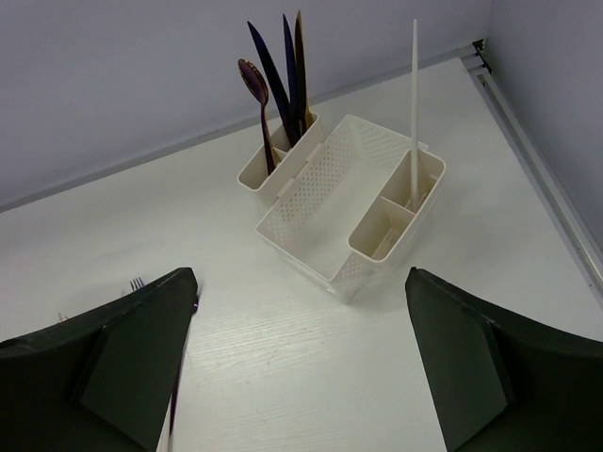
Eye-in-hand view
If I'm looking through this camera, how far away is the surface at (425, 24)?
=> 0.581 meters
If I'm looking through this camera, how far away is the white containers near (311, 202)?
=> 0.520 meters
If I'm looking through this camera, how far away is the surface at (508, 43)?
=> 0.549 meters
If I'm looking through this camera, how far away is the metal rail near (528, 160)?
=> 0.510 meters
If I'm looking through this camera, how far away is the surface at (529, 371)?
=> 0.067 meters
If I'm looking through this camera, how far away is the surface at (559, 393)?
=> 0.059 meters
